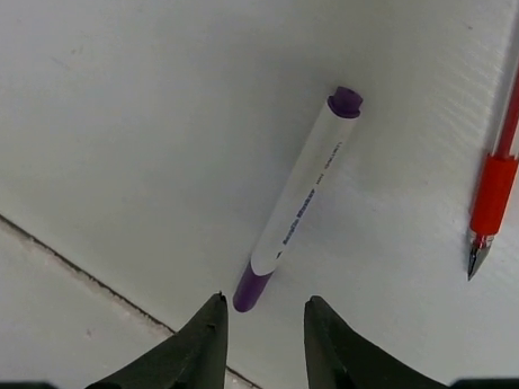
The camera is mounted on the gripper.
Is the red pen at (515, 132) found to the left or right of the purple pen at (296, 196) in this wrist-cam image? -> right
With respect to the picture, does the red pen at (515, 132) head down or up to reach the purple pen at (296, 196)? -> down
